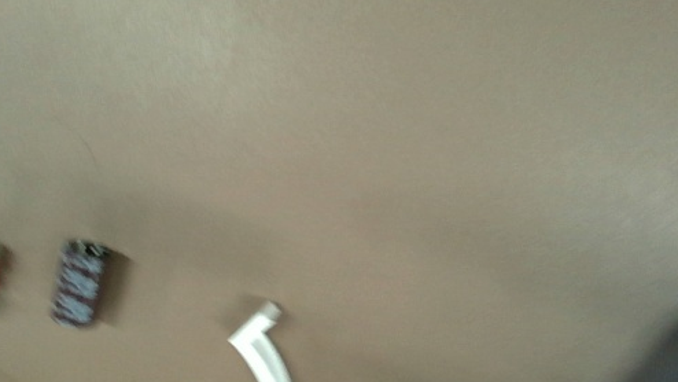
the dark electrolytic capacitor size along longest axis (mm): 50
